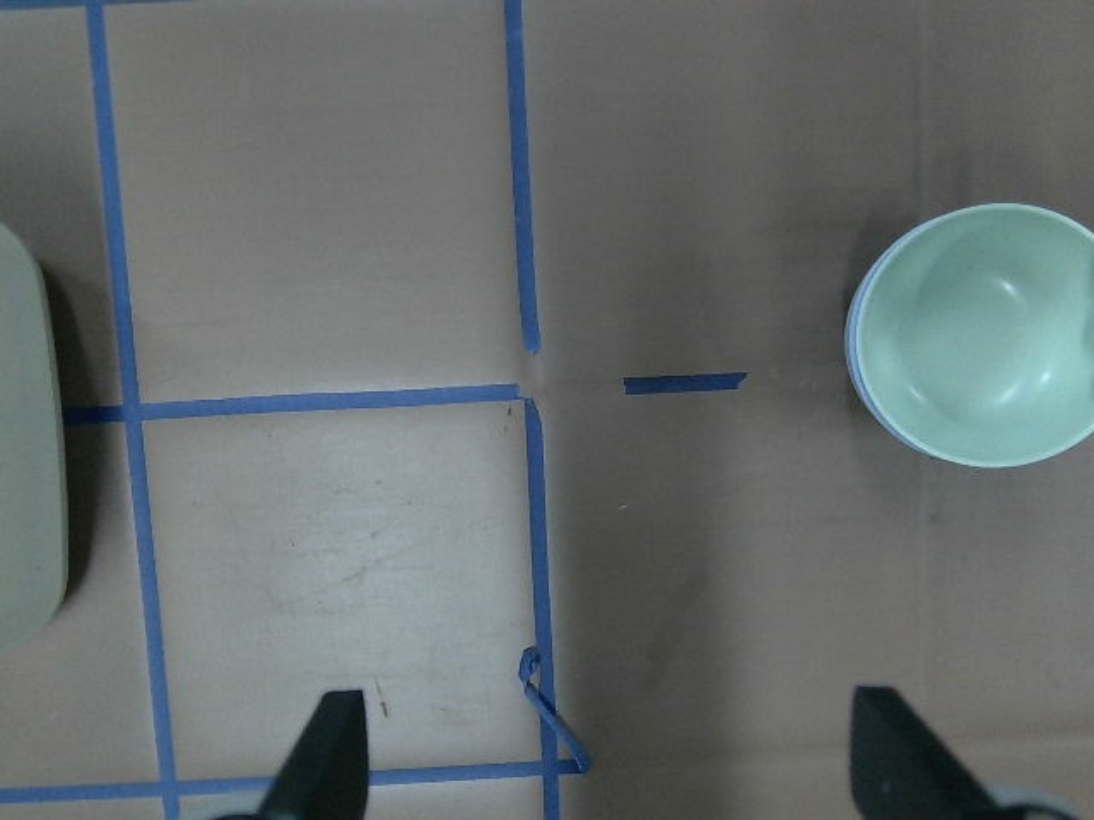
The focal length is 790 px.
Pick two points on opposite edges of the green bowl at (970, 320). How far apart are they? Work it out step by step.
True size ≈ 13.6 cm
Opposite edges: (970, 209), (970, 463)
Size in the image = 463 − 209 = 254 px
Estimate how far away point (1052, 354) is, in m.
0.454
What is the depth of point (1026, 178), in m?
0.474
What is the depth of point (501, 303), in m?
0.473
